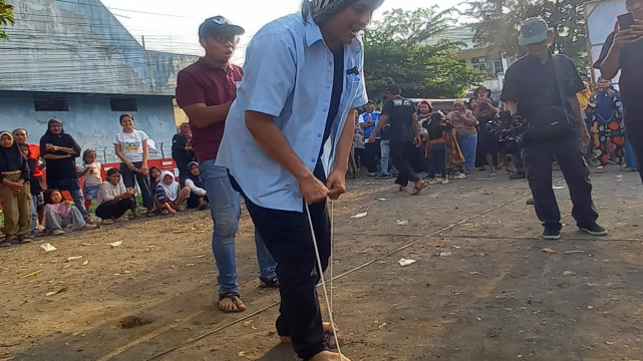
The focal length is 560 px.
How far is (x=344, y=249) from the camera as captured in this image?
5.14 meters

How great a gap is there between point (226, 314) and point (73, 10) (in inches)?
802

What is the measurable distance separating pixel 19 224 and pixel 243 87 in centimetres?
701

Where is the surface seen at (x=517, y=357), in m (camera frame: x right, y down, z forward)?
(0.85, 0.77, 2.40)

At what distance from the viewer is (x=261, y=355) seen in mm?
2789

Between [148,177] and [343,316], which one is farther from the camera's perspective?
[148,177]

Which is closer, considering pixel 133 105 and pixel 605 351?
pixel 605 351

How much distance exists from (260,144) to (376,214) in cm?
490

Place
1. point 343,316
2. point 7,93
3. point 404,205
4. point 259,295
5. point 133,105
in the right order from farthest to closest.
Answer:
point 133,105 > point 7,93 > point 404,205 > point 259,295 > point 343,316

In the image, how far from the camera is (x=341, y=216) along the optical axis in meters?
7.33

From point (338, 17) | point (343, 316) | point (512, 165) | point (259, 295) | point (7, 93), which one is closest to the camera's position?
point (338, 17)

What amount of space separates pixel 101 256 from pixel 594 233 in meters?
4.88

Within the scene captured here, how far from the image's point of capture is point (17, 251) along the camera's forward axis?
7.37 metres

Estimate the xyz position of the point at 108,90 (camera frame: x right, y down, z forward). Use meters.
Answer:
(-7.54, -3.23, 20.86)

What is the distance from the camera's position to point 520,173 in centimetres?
956

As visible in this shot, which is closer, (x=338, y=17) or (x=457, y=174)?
(x=338, y=17)

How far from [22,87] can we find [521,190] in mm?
16459

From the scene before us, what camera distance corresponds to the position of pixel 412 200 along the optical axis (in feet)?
26.7

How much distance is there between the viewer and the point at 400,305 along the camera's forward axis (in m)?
3.32

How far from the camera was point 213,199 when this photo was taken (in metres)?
3.55

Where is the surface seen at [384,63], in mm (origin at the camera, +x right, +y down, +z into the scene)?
(3182, -5847, 27762)

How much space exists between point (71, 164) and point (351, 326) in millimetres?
7207

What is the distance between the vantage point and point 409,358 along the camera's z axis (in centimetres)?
254
